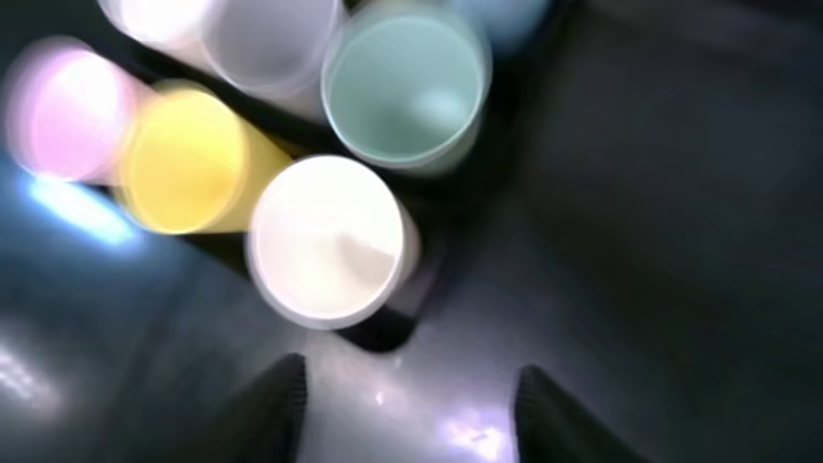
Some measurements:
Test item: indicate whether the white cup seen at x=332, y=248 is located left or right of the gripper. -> Left
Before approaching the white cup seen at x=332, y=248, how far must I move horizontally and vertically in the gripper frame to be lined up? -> 1.5in to the left / 1.0in down
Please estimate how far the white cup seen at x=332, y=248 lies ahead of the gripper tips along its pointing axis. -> 3.8in
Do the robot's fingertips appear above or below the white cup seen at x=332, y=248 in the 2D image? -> Below
